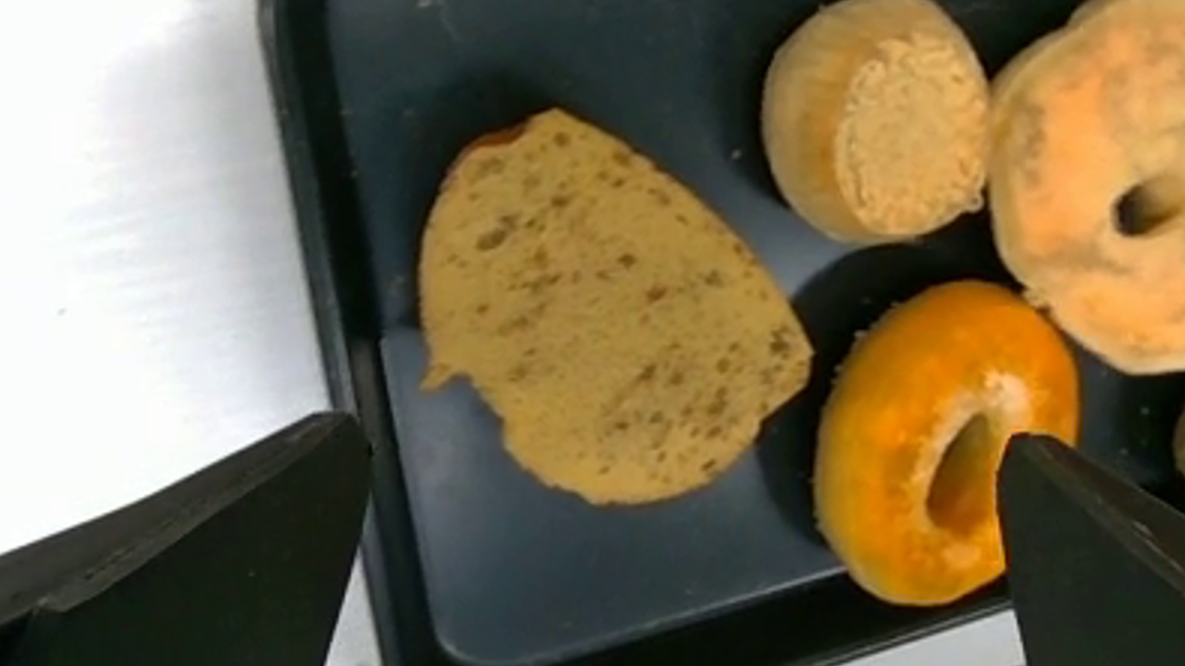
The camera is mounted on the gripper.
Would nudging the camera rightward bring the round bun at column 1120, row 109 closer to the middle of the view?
yes
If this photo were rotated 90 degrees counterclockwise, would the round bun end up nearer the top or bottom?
top
